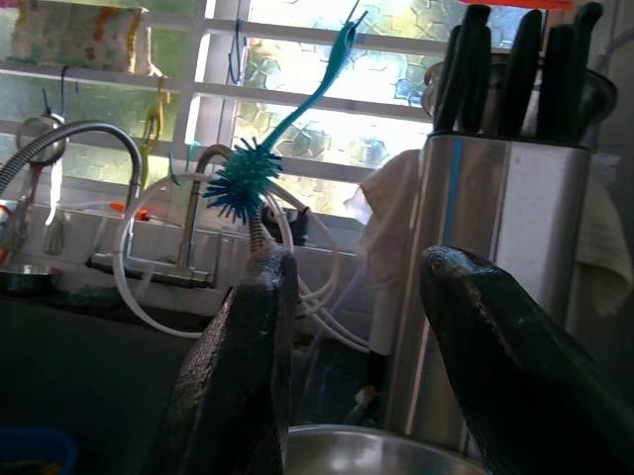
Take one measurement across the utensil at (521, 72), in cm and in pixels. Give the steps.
True size ≈ 2.2 cm
Opposite edges: (506, 70), (535, 75)
Size in pixels = √((535 - 506)² + (75 - 70)²) = 29 px
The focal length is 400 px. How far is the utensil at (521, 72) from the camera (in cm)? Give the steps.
Distance from the camera = focal length · true size / size in pixels = 400 · 2.2 / 29 = 30.3 cm
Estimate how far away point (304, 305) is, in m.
0.444
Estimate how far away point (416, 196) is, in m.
0.317
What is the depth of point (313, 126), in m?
0.628
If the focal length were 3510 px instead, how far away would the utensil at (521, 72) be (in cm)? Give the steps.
Distance from the camera = focal length · true size / size in pixels = 3510 · 2.2 / 29 = 266.3 cm
